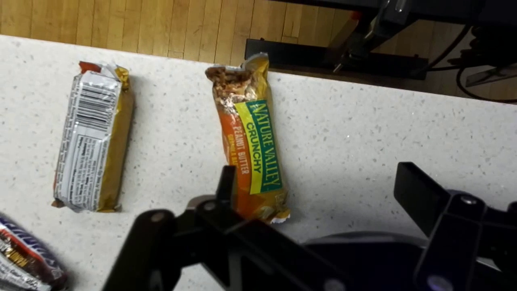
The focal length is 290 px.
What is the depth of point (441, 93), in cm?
103.6
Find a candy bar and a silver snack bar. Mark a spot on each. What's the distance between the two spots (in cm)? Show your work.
Candy bar: pixel (24, 256), depth ≈ 23.3 cm
Silver snack bar: pixel (87, 149), depth ≈ 21.5 cm
Offset in the image plane ≈ 10.4 cm
Depth offset = 23.3 − 21.5 = 1.8 cm
Straight-line distance = √(offset in the image plane² + depth offset²) = √(10.4² + 1.8²) = 10.6 cm
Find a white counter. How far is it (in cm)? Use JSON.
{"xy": [169, 129], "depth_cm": 23.8}
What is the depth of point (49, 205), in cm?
24.8
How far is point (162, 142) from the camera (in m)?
0.239
